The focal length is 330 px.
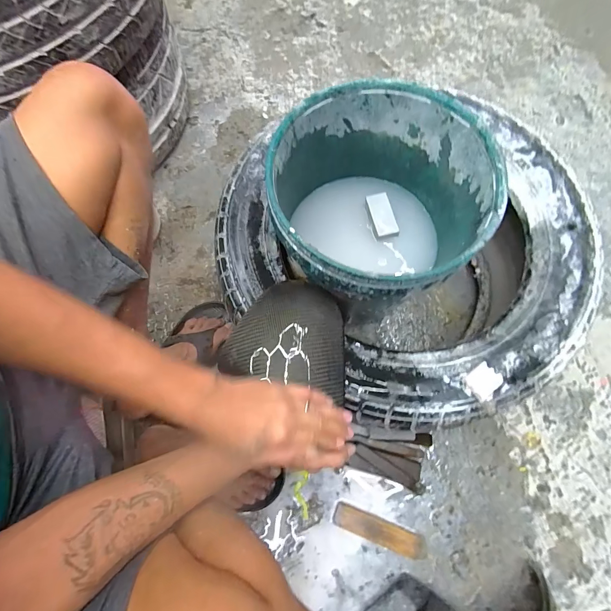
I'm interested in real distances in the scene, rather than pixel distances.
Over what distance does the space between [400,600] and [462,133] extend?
745 mm

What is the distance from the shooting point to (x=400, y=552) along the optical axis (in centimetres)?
57.6

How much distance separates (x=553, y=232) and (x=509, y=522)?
51.7 centimetres

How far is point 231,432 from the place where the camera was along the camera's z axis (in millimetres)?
328

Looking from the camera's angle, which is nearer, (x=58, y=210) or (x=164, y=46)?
(x=58, y=210)

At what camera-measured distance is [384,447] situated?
24.60 inches

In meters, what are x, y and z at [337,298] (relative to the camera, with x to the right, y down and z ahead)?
(0.049, -0.011, 0.504)

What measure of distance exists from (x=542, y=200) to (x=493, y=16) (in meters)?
0.858

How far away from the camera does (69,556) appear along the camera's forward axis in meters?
0.251

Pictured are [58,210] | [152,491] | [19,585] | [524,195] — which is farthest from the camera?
[524,195]

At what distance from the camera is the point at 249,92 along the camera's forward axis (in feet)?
2.992

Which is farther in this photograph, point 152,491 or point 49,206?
point 49,206

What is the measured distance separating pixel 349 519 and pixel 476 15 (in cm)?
140.3

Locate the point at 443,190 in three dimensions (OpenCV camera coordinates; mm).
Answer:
(234, -195, 564)

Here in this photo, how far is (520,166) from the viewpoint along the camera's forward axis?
0.561 m

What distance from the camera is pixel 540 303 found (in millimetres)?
489

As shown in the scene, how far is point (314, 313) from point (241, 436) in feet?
0.637

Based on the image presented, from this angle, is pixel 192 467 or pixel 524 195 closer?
pixel 192 467

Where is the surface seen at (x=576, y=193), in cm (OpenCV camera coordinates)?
(43.4, -17.9, 53.4)

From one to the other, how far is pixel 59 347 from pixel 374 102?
51.2 centimetres

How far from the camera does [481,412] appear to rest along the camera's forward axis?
436 mm

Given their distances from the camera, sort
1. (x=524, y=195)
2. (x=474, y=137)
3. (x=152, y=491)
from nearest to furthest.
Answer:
(x=152, y=491), (x=474, y=137), (x=524, y=195)

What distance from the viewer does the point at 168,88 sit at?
2.408ft
